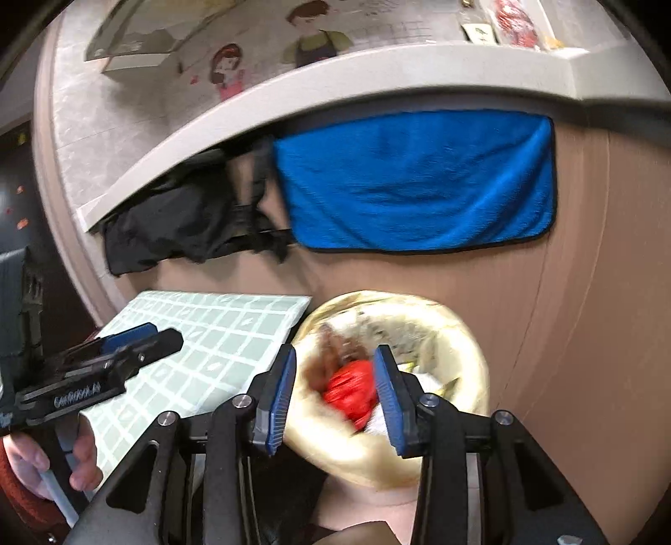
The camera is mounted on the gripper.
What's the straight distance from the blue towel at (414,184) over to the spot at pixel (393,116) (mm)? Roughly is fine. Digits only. 84
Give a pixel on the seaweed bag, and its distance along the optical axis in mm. not in the image
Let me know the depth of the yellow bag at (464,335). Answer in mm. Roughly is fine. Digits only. 277
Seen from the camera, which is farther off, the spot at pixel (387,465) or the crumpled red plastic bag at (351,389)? crumpled red plastic bag at (351,389)
